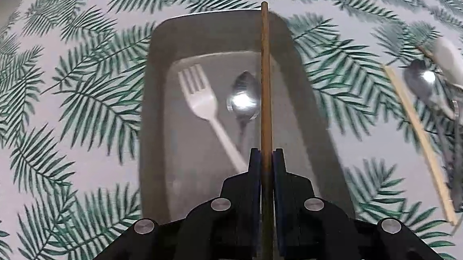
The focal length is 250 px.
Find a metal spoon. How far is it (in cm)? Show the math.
Pixel: (243, 101)
Edge pixels: (226, 105), (256, 115)
Apparent size = sqrt((256 - 226)**2 + (115 - 105)**2) = 32 px
True size ~ 2.7 cm
Depth = focal length * true size / apparent size = 250 * 2.7 / 32 = 21.1 cm
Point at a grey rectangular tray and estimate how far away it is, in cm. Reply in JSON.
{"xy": [185, 166], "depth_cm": 18.2}
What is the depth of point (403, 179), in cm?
19.4
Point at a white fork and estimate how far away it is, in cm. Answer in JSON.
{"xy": [194, 85], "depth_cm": 21.1}
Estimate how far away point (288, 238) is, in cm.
6.9
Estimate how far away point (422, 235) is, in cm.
16.1
